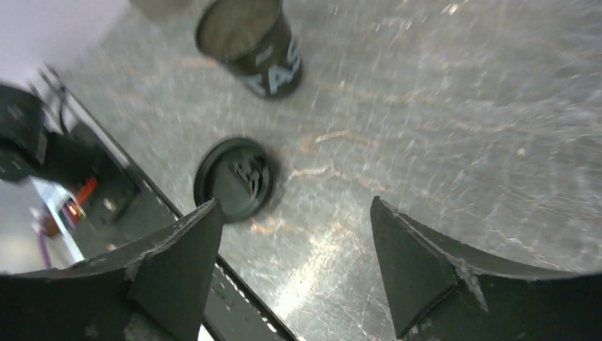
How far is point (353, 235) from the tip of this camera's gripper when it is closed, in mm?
127

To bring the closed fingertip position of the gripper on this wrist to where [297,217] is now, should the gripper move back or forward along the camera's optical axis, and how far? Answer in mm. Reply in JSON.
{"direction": "forward", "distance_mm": 136}

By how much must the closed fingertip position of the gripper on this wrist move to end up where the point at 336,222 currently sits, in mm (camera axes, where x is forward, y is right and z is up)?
(121, 34, -28)

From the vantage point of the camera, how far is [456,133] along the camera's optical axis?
0.847 ft

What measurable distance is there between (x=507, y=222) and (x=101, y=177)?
0.44m

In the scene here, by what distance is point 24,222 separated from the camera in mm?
428

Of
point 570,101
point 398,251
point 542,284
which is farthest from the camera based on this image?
point 570,101

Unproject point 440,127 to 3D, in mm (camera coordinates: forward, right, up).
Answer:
(265, 122, 38)

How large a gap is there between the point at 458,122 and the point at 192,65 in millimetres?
338

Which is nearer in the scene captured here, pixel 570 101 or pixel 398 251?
pixel 398 251

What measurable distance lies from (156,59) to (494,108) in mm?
437

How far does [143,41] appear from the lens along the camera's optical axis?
0.48 meters

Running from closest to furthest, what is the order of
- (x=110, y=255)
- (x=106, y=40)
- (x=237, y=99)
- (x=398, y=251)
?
(x=110, y=255) < (x=398, y=251) < (x=237, y=99) < (x=106, y=40)

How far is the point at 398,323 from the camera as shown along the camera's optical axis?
0.12 metres

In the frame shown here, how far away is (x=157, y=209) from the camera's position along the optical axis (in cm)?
34.9

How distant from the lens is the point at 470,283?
66 millimetres

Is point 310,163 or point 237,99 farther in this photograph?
point 237,99

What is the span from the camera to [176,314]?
0.10 metres

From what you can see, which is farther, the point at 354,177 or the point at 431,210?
the point at 354,177

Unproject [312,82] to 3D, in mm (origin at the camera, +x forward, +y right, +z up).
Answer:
(331, 14, 97)

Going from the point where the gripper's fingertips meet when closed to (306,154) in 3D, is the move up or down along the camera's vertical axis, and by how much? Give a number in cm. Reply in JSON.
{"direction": "up", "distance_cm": 3.4}

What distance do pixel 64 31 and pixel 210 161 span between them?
1.571ft

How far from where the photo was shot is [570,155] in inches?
8.80

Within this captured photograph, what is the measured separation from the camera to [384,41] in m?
0.32

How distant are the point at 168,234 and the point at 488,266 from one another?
0.09 meters

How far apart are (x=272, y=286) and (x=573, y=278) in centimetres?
25.3

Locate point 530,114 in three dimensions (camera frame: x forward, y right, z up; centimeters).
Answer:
(24.2, 18.4, 4.5)
